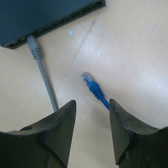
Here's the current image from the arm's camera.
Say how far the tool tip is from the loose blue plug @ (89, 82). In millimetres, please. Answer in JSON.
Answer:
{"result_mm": 51}
